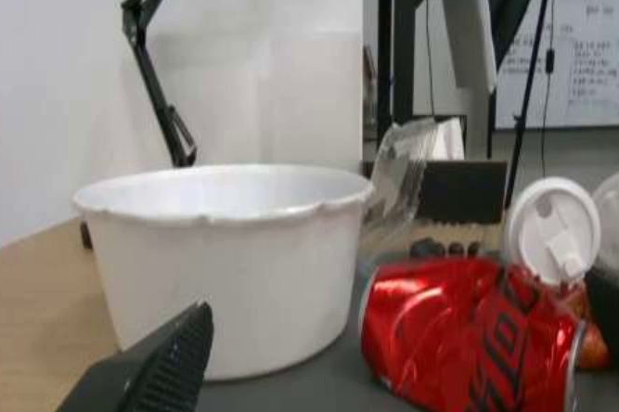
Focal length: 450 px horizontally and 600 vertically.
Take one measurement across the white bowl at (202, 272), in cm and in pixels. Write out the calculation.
Real span ≈ 16.9 cm
Edges: (101, 276), (353, 267)
Span in the image = √((353 − 101)² + (276 − 267)²) = 252 px
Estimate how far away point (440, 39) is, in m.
2.543
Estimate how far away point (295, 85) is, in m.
0.724
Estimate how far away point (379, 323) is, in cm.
29.2
